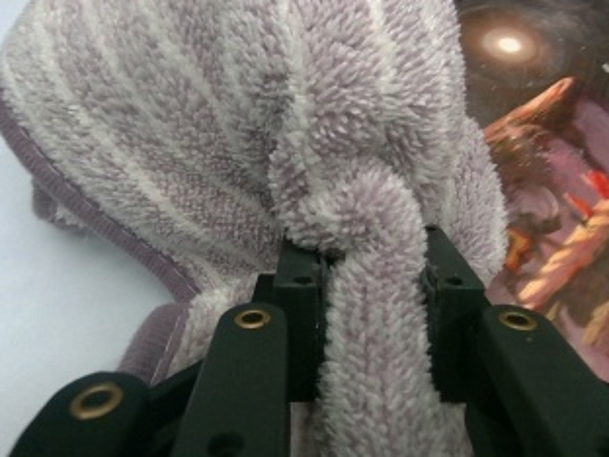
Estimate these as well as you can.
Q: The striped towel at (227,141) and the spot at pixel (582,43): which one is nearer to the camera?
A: The striped towel at (227,141) is in front.
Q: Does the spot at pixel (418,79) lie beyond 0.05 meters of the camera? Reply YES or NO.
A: YES
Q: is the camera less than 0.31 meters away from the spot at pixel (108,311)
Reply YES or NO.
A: YES
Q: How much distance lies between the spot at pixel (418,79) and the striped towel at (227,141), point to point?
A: Roughly 0.039 meters in a straight line.
